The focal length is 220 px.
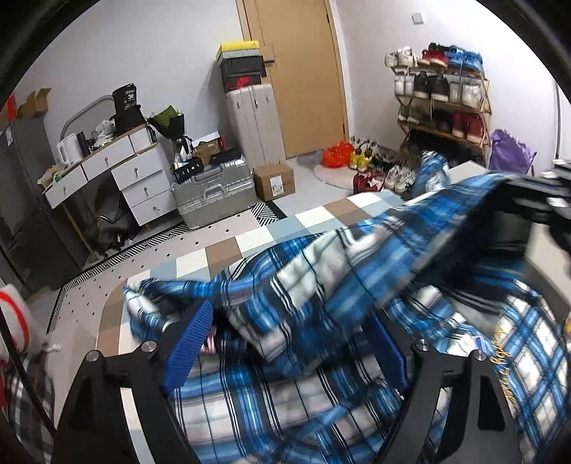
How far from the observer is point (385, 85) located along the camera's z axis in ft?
4.53

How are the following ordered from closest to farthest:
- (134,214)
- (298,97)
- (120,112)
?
(120,112), (134,214), (298,97)

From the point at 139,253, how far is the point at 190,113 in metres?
1.12

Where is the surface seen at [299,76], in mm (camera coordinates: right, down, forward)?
(136, -1491, 1576)

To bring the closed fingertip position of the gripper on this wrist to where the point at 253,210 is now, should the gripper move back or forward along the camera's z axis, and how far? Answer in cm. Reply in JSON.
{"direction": "forward", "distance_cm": 124.9}

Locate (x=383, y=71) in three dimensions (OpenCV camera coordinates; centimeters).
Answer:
(84.2, -145.2, 131.3)

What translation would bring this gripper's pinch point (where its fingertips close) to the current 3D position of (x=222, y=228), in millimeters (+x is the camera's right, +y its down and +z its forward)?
(-373, -107, 1150)

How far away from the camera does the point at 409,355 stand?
67mm

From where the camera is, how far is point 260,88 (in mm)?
1132

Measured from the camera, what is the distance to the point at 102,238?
1232 mm

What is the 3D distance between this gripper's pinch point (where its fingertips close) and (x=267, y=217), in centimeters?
118.2

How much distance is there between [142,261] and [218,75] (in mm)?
1487

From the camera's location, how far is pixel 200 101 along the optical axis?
4.506 feet

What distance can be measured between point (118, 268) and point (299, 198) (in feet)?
4.34

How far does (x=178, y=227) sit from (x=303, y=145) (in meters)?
1.38

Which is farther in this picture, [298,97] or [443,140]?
[298,97]

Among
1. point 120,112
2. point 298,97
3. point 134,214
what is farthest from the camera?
point 298,97

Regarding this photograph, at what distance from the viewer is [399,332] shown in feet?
0.27

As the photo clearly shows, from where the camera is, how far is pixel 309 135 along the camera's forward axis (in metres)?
1.96

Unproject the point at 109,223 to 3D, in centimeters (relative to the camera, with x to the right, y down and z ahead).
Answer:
(-126.4, -12.3, 121.0)

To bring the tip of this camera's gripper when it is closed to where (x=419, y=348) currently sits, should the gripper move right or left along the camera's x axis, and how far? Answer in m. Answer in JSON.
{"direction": "right", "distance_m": 0.054}

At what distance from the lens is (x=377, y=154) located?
5.310ft

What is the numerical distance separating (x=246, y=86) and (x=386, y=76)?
46.68 inches

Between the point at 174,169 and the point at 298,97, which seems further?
the point at 298,97

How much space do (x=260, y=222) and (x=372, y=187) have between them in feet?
2.20

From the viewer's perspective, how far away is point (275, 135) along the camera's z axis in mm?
1354

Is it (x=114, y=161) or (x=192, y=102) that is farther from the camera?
(x=192, y=102)
